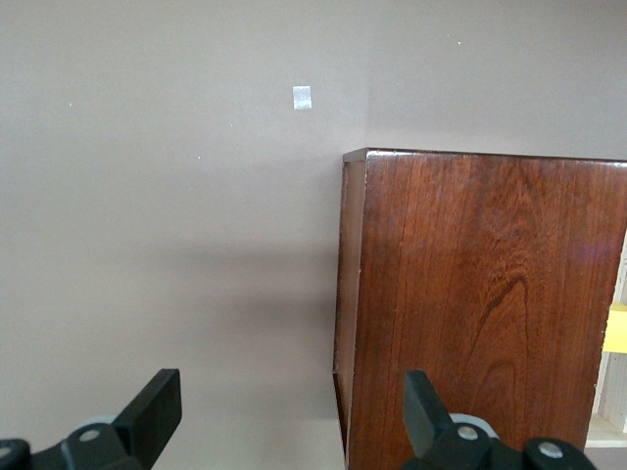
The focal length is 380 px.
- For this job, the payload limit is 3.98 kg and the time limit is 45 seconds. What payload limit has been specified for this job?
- 3.98 kg
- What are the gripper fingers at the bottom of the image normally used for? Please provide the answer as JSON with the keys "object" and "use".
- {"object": "gripper fingers", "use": "grasping and holding objects"}
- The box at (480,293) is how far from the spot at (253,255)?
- 317 millimeters.
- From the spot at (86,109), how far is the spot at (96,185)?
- 103 millimeters.
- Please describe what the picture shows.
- The picture shows a dark reddish-brown wooden piece with a box-like shape in front of a plain grey wall bearing a small pale patch, with black gripper fingers at the lower edge and part of a yellow item at the right.
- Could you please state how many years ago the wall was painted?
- The age of the wall's paint cannot be determined from the photo.
